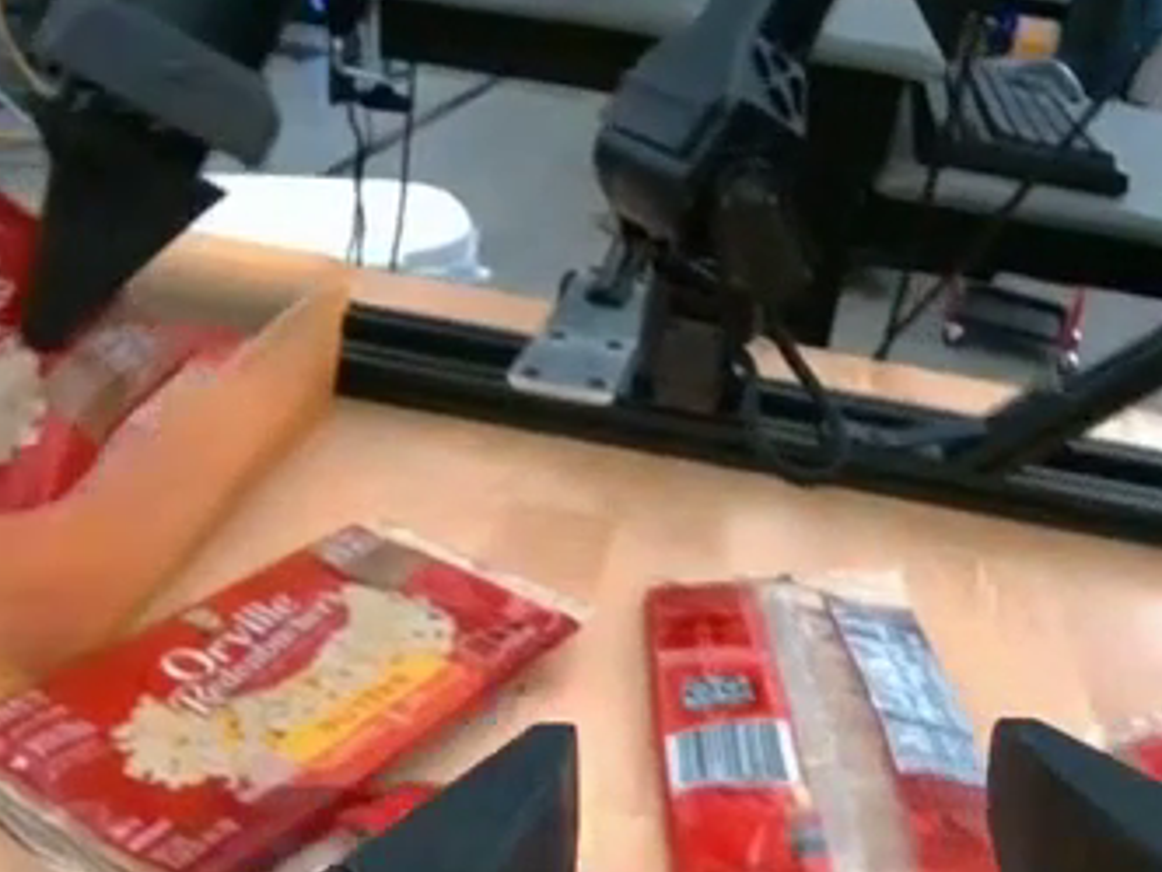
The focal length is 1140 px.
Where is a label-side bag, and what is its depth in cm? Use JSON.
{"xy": [169, 761], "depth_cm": 30.4}
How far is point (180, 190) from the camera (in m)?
0.339
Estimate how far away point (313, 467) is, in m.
0.481
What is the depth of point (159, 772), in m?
0.301
